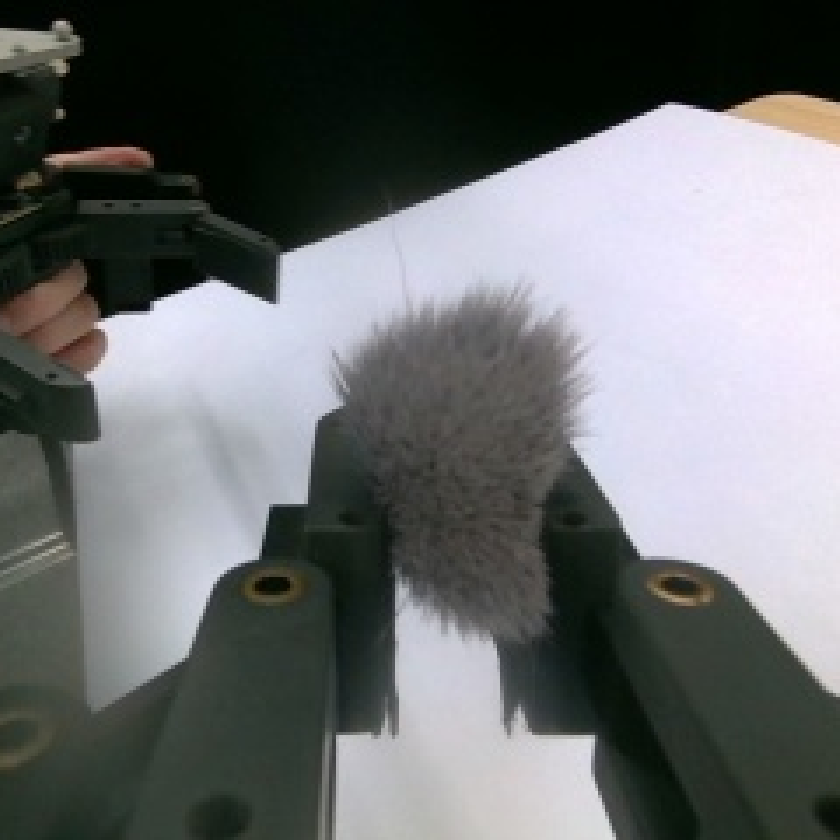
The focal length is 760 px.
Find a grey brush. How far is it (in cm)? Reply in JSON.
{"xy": [460, 383], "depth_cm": 8.7}
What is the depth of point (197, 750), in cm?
5.2
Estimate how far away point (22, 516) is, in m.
1.433
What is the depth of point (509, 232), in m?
0.489
